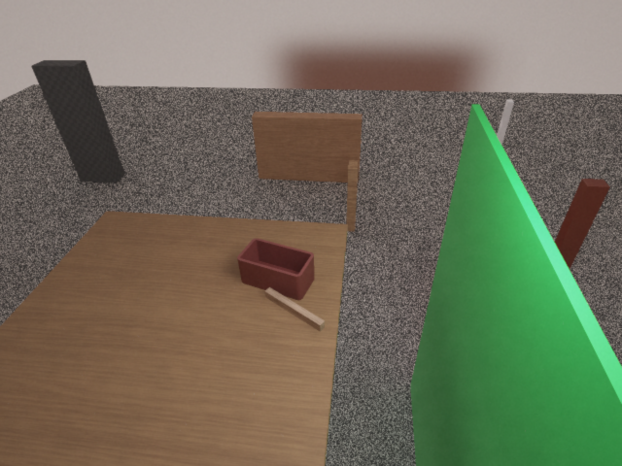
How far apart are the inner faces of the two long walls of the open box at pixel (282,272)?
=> About 8.8 centimetres.
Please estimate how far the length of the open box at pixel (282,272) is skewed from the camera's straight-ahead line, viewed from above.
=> About 65 deg.
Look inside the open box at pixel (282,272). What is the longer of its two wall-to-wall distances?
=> About 18.0 centimetres.
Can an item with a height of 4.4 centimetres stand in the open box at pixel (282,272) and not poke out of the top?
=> Yes.
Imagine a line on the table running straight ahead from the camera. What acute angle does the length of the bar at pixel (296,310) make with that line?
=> About 50 deg.
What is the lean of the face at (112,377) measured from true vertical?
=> About 90 deg.
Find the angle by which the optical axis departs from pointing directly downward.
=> About 52 deg.
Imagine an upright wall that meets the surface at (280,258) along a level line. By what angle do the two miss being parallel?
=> About 0 deg.
